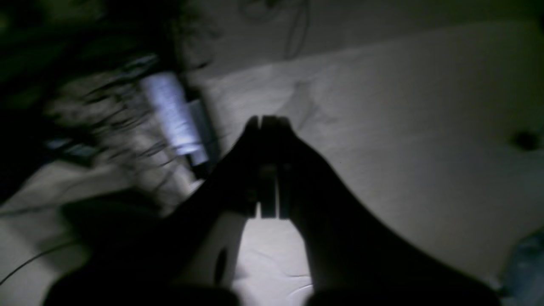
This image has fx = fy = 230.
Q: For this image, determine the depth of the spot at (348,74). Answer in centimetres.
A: Around 18.1 centimetres.
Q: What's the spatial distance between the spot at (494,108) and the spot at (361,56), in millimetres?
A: Around 143 millimetres.
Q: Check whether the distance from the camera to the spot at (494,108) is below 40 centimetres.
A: Yes.
